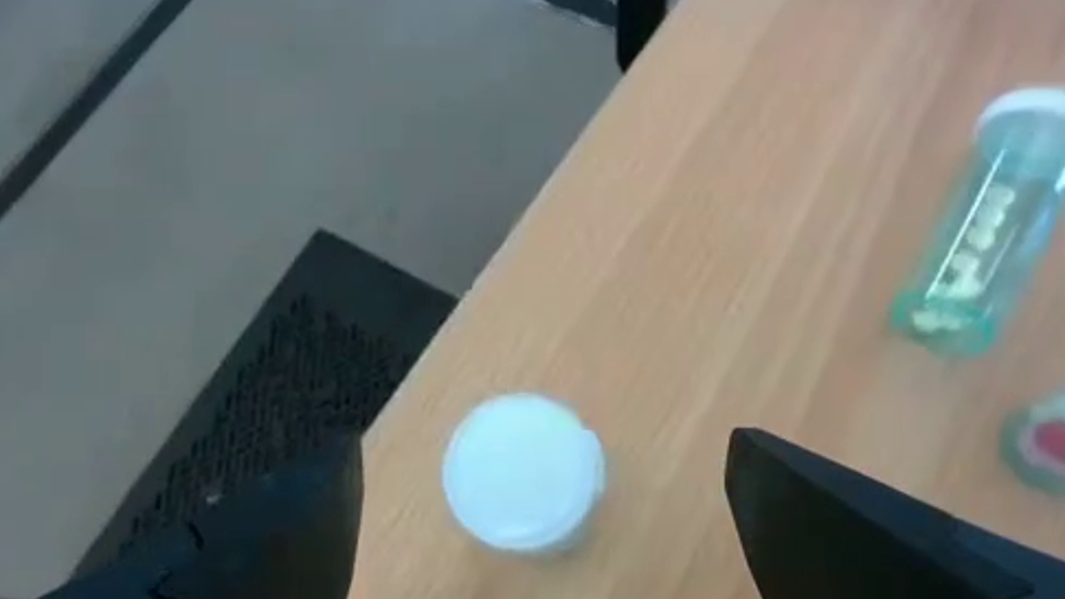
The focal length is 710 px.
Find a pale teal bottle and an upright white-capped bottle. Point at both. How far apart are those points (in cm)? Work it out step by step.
Pale teal bottle: pixel (989, 224), depth ≈ 17.5 cm
Upright white-capped bottle: pixel (519, 468), depth ≈ 11.9 cm
Difference across the image ≈ 13.0 cm
Depth difference = 17.5 − 11.9 = 5.6 cm
Total distance = √(difference across the image² + depth difference²) = √(13.0² + 5.6²) = 14.2 cm
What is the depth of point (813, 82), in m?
0.204
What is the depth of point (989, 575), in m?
0.062
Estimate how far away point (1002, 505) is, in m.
0.160
